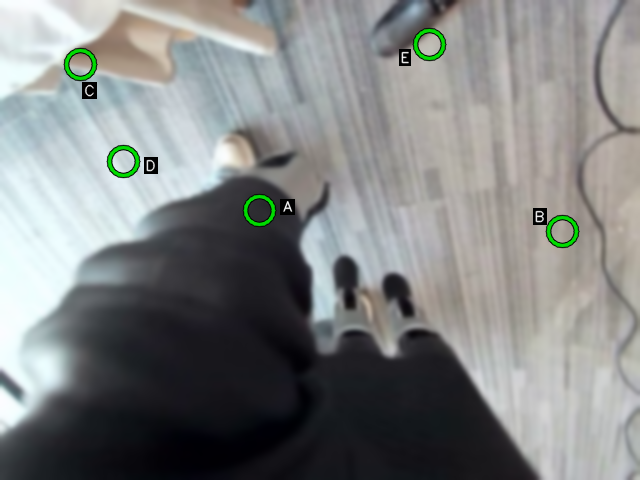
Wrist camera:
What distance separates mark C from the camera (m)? 0.335 m.
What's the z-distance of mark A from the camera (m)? 0.074 m.
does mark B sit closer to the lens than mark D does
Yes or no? Yes.
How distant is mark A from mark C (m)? 0.400 m.
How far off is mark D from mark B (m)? 1.007 m.
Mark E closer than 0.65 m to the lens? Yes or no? Yes.
